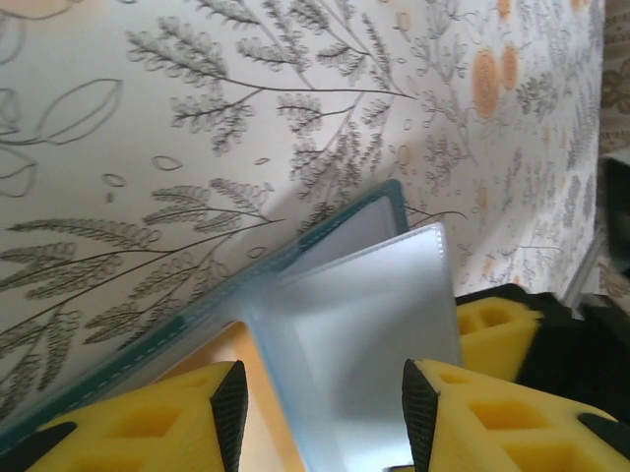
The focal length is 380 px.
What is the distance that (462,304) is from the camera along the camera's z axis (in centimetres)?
15.3

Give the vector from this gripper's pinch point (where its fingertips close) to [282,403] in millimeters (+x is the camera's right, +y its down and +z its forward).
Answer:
(-13, 19, 29)

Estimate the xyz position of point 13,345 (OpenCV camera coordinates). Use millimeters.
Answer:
(-61, 22, 76)

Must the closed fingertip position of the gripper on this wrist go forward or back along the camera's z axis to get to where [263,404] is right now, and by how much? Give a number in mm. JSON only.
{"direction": "forward", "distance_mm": 21}

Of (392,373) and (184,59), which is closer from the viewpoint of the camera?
(184,59)

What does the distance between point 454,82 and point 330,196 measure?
0.357 feet

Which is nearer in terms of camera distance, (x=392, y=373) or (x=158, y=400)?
(x=158, y=400)

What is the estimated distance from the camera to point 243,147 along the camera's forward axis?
11.0cm

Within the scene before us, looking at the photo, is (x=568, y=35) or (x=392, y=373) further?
(x=568, y=35)

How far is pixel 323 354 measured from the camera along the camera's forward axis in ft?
0.41

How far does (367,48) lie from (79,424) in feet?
0.47

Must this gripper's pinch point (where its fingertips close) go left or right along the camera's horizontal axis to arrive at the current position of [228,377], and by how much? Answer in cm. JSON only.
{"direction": "left", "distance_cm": 2.0}

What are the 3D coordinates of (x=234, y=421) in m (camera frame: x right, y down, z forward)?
(-0.018, 0.040, 0.082)

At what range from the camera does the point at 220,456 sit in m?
0.07

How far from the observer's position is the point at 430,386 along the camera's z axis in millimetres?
73

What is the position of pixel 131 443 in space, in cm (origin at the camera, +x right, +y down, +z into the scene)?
(-2.8, 3.1, 5.7)

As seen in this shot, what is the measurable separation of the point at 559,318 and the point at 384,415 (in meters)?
0.07

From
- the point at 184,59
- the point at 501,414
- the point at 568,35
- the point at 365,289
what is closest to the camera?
the point at 501,414

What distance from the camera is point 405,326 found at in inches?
5.01

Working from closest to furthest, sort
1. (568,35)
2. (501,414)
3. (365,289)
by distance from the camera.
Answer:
1. (501,414)
2. (365,289)
3. (568,35)

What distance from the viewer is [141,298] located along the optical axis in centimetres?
9.3

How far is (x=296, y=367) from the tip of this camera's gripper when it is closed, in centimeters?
3.1

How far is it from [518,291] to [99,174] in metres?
0.15

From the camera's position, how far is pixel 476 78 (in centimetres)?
21.4

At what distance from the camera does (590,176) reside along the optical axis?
47.3 cm

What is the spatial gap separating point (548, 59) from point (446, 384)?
1.075ft
